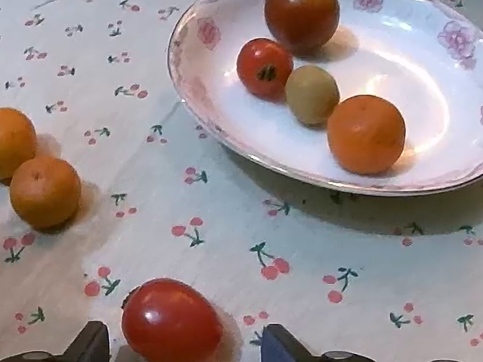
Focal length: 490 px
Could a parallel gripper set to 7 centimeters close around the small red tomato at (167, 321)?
yes
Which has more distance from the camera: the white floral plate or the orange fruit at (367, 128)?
white floral plate
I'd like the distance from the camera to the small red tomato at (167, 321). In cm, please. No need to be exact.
15
